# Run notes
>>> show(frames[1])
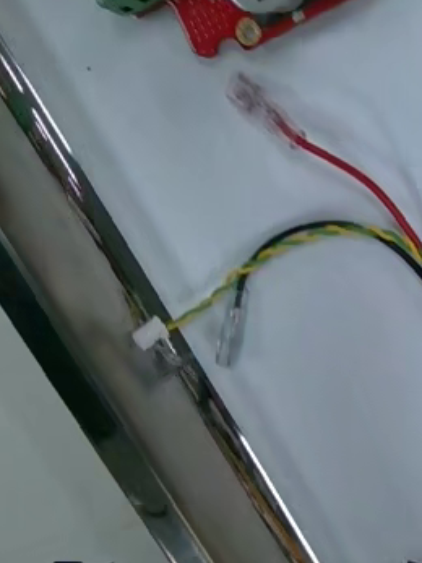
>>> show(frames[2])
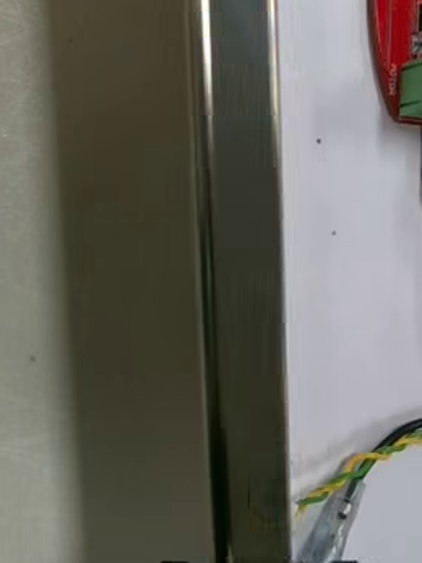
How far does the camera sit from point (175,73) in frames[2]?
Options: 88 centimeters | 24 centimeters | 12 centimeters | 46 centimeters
12 centimeters
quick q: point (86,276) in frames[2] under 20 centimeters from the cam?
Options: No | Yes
Yes
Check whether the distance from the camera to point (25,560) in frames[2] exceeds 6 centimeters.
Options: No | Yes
Yes
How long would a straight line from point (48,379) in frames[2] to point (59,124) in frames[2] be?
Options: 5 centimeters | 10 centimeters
5 centimeters
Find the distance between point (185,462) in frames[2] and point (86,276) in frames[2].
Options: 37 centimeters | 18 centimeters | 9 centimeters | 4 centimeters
4 centimeters
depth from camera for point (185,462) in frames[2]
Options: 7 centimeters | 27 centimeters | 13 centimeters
13 centimeters
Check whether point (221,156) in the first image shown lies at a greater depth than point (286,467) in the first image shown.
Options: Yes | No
No
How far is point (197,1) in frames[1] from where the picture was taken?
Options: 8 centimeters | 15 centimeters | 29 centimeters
15 centimeters
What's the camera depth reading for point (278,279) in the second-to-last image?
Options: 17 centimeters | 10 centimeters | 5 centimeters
17 centimeters
